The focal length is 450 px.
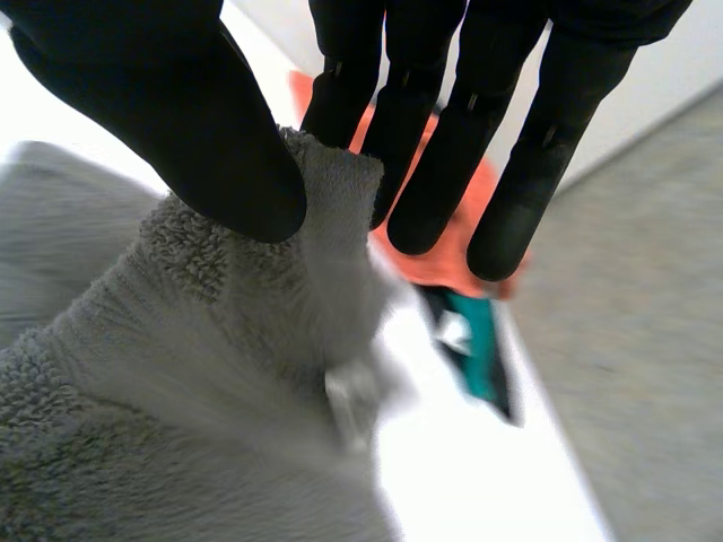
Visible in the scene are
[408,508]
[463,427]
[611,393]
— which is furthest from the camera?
[611,393]

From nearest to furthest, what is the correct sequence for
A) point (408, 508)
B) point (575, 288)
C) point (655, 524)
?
point (408, 508) → point (655, 524) → point (575, 288)

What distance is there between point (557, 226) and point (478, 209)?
43.5 cm

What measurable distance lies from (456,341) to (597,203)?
541 millimetres

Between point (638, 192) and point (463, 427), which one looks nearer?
point (463, 427)

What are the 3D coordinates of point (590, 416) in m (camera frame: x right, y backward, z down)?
(0.339, -0.645, 0.217)

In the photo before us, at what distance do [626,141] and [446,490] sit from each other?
0.772 meters

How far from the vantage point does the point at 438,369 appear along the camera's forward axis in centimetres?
41.8

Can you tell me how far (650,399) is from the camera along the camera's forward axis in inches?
23.76

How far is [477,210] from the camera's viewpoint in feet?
1.613

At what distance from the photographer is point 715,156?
70.8 cm

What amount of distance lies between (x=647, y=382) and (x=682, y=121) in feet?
1.572

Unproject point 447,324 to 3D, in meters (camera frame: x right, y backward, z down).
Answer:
(0.091, -0.450, 0.058)

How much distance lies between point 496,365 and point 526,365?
25.8cm

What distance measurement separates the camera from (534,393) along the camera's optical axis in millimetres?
664

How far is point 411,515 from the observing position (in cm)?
26.6

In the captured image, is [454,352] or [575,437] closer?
[454,352]

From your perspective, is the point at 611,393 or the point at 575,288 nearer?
the point at 611,393

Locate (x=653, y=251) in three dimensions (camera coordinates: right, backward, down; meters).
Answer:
(0.470, -0.700, -0.026)

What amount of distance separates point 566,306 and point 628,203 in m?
0.213

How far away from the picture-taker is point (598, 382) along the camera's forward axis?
661mm

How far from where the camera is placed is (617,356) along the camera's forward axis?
2.165ft

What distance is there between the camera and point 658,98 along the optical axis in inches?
30.48
